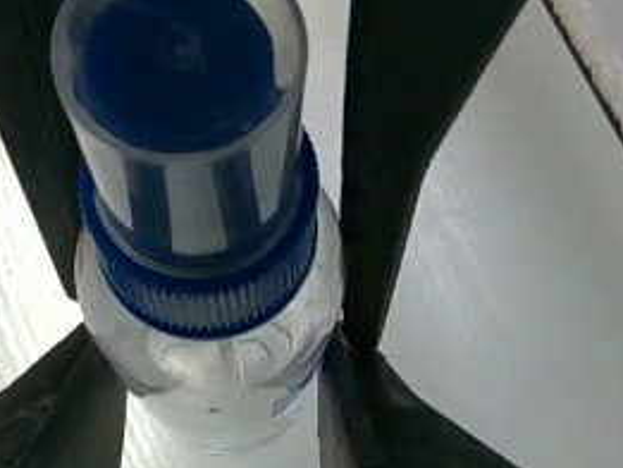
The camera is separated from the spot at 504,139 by 39.5 centimetres.
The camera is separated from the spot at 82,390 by 11.2 centimetres.
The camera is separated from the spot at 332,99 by 39.1 centimetres.
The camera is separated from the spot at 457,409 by 35.9 centimetres.
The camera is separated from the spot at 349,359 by 12.3 centimetres.
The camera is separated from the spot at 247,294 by 9.0 centimetres.
